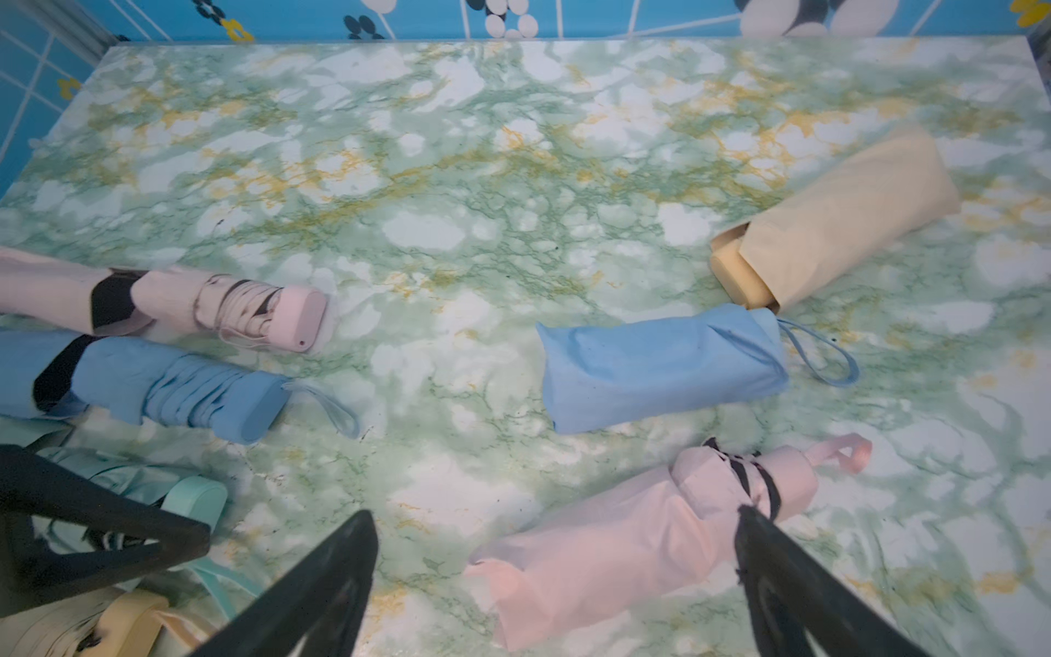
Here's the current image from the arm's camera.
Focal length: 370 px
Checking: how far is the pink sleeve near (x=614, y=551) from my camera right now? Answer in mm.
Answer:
204 millimetres.
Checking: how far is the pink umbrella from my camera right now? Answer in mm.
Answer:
302 millimetres.
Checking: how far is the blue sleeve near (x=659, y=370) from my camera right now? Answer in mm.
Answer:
241 millimetres.
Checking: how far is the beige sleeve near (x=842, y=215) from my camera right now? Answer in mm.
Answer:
272 millimetres.
